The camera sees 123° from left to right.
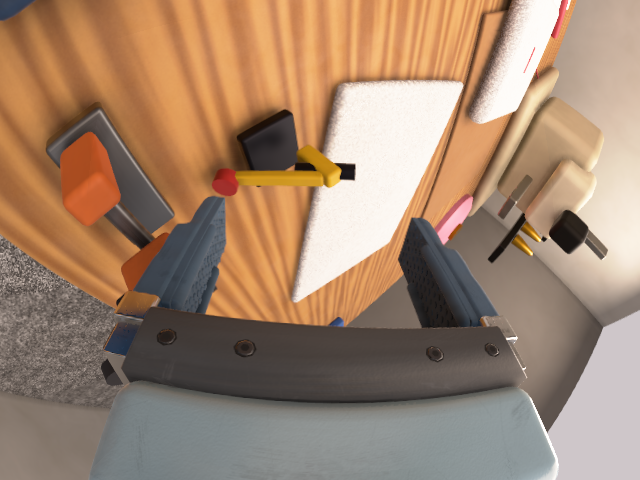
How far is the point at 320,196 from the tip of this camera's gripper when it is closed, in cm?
27.2

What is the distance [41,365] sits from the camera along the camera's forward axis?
1059 mm

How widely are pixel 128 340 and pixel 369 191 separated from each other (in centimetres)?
48.2

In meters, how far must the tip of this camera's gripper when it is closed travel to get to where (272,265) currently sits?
0.357

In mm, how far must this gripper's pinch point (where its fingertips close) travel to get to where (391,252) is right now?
882

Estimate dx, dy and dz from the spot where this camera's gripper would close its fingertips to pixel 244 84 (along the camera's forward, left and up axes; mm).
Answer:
(81, 66, 133)

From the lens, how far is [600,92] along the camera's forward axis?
3.249ft

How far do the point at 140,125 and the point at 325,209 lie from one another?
0.989 ft

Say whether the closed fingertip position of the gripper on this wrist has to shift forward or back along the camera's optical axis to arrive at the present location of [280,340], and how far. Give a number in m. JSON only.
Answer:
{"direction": "back", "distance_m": 0.091}

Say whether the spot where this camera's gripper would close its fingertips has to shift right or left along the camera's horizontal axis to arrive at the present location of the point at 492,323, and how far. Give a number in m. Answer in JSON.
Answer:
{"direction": "right", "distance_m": 0.059}

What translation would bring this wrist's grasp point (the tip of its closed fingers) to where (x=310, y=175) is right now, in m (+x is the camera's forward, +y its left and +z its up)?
(0.109, 0.007, 0.053)

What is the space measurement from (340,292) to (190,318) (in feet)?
2.816

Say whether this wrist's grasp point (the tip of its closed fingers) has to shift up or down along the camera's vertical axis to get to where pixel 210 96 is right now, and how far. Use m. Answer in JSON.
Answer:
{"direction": "up", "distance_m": 0.116}

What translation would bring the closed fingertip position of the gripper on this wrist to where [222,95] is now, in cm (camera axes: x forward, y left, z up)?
(7.5, 8.3, 12.0)

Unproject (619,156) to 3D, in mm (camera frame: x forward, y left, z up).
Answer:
(1084, -1787, 498)

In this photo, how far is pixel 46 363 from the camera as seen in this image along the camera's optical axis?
1084 millimetres

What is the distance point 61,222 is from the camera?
0.618ft

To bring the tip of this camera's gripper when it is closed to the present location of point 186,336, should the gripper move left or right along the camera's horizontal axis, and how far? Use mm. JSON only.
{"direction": "left", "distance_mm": 28}

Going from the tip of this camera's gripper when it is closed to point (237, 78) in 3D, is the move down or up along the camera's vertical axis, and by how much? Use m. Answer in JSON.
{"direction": "up", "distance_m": 0.135}

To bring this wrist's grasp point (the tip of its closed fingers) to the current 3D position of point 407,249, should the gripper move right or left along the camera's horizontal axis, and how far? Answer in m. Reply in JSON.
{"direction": "right", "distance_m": 0.047}
